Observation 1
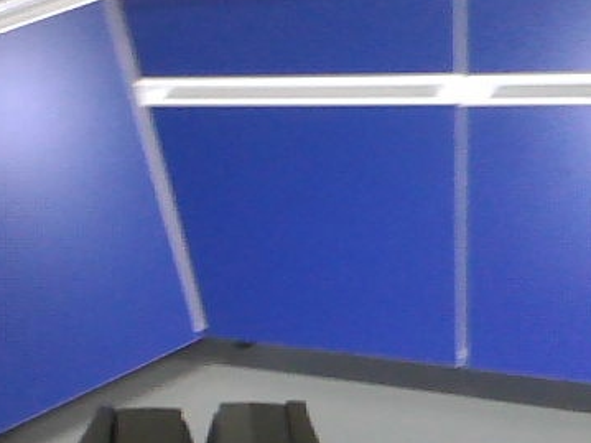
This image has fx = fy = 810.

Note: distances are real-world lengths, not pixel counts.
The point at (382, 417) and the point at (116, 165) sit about 54 centimetres from each other.
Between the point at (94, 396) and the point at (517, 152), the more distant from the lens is the point at (94, 396).
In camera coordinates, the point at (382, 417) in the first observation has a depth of 122 centimetres.
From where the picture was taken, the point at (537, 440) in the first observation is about 118 centimetres away.
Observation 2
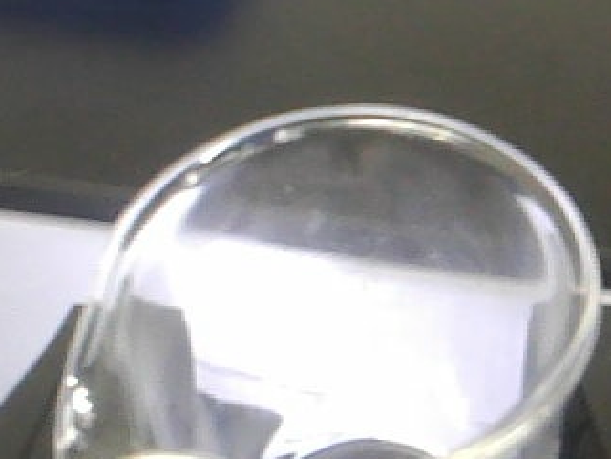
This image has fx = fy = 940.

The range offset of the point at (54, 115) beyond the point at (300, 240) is 35 centimetres.
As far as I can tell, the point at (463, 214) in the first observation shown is 101 centimetres from the camera.
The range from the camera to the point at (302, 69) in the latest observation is 49 centimetres.
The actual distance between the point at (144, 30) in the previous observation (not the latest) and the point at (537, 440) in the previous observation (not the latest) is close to 77 centimetres.
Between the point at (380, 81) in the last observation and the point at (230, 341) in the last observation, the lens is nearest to the point at (230, 341) in the last observation.
